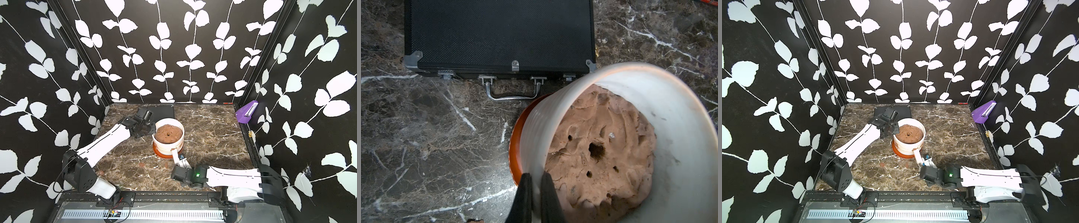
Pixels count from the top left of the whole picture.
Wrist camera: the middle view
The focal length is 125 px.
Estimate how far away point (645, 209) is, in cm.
13.8
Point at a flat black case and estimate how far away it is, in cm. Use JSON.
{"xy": [496, 32], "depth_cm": 19.4}
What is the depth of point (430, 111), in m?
0.223
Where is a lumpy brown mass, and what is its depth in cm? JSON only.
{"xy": [602, 154], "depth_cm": 13.4}
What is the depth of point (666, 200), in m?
0.133
